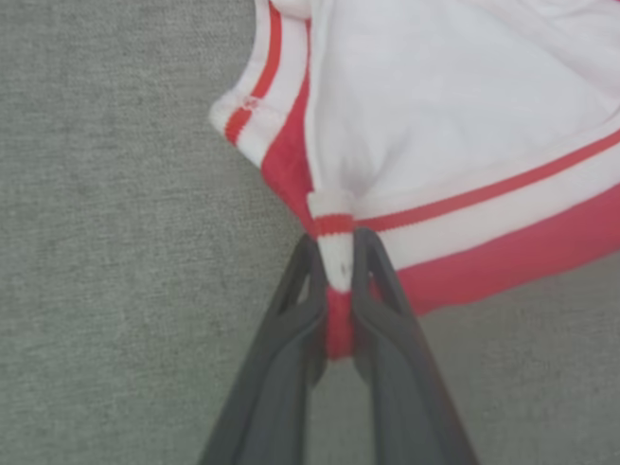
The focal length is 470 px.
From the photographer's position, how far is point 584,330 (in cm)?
15.5

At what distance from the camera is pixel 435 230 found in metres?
0.137

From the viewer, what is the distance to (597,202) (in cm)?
14.6

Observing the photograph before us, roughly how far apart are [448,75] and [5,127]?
142 mm

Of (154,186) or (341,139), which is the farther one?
(154,186)

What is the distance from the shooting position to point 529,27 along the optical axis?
0.505ft

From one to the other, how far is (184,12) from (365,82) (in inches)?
2.86

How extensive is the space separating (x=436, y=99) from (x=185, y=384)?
0.117 metres

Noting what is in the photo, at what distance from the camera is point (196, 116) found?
156 millimetres

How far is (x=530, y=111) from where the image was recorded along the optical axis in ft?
0.480

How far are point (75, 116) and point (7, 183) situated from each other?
0.094 ft

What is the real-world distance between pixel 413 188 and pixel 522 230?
0.127 feet

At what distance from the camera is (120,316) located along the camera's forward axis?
0.480 ft

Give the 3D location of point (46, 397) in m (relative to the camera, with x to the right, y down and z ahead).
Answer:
(-0.076, 0.048, 0.143)

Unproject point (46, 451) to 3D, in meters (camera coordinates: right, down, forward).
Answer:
(-0.075, 0.063, 0.142)

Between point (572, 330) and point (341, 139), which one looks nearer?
point (341, 139)

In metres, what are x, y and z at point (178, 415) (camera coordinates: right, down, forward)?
(-0.039, 0.054, 0.145)

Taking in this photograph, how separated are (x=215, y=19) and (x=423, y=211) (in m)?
0.100

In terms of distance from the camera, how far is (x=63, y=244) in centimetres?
14.8

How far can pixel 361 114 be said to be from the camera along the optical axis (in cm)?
13.6
